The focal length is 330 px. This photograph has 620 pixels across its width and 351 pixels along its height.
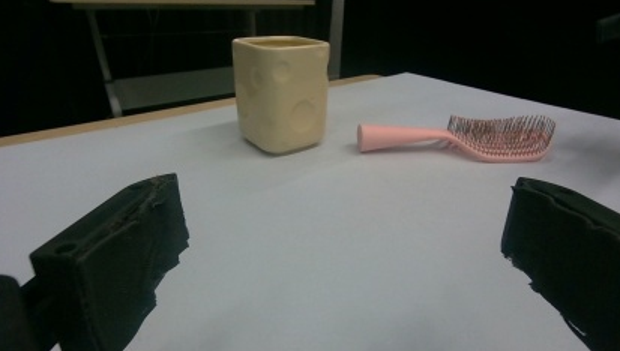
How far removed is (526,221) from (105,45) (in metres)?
1.802

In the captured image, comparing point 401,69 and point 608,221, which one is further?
point 401,69

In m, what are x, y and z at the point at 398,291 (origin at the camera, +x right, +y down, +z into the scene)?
(0.053, 0.070, 0.194)

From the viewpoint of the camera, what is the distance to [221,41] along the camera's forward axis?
1801 millimetres

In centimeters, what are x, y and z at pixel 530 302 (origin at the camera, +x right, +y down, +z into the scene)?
(13.0, 7.5, 19.0)

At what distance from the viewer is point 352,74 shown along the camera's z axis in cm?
165.1

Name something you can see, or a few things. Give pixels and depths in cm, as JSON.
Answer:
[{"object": "cup", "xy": [282, 92], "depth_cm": 31.2}]

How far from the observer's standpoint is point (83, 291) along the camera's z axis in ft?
0.188

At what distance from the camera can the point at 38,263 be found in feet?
0.190

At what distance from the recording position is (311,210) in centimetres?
26.2

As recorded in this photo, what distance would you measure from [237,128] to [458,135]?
263 mm

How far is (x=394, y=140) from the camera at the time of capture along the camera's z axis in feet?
1.164

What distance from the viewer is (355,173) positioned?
32.0 centimetres

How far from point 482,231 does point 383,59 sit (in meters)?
1.357

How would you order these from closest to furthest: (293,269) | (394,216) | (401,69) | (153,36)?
1. (293,269)
2. (394,216)
3. (401,69)
4. (153,36)

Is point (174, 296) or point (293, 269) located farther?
point (293, 269)

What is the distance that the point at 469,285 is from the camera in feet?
0.655

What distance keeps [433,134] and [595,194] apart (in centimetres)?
15.7
